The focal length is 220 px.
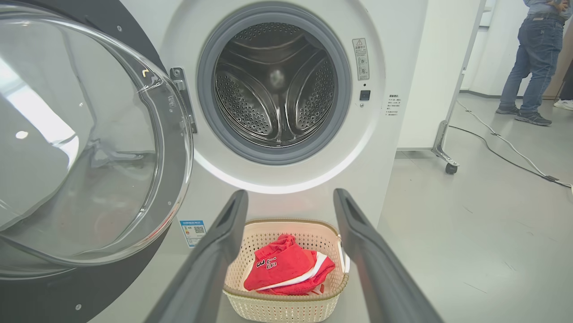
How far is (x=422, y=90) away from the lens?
1078 millimetres

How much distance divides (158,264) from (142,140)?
39.9cm

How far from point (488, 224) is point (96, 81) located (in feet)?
4.35

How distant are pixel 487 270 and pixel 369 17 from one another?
851 millimetres

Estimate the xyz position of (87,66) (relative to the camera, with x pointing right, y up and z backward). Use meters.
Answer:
(-0.238, 0.126, -0.249)

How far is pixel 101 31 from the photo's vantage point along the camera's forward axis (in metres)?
0.27

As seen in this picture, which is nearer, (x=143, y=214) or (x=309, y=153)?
(x=143, y=214)

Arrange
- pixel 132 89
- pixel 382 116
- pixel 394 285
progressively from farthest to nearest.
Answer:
pixel 382 116
pixel 132 89
pixel 394 285

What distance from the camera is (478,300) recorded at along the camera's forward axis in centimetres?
59.9

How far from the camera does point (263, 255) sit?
0.54 meters

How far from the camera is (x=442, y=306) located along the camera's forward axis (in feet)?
1.87

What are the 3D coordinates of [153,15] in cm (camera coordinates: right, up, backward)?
(-23.8, 27.7, -37.4)

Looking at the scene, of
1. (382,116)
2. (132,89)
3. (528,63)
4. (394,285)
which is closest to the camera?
(394,285)

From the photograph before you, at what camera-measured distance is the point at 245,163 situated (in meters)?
0.56

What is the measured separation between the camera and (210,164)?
0.55 meters

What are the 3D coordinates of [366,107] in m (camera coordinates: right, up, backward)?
(0.181, 0.147, -0.501)

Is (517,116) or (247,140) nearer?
(247,140)

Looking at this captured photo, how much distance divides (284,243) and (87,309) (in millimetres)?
386

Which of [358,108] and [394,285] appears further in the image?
[358,108]

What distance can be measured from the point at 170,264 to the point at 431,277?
76.2 cm

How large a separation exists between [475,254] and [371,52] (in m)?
0.79

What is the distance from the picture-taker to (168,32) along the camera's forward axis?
402mm

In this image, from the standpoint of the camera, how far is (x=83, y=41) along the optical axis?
0.784ft
